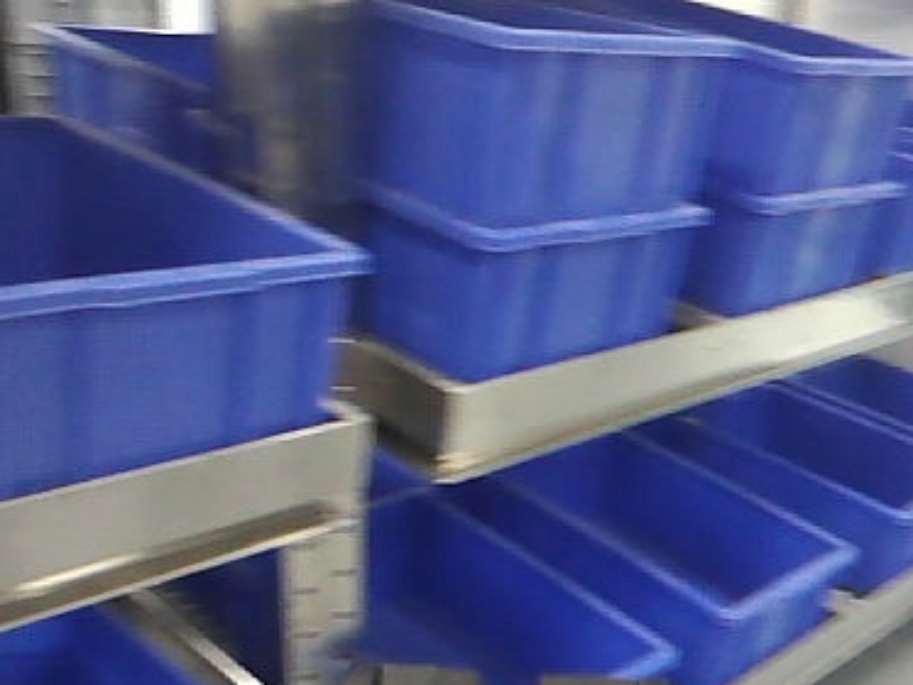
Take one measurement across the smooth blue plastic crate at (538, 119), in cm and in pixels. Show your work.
Physical size ≈ 31.3 cm
Endpoints: (363, 85), (704, 152)
Size in the image = √((704 − 363)² + (152 − 85)²) = 348 px
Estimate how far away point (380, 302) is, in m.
1.03
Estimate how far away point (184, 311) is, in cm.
83.1
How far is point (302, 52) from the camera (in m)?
0.95
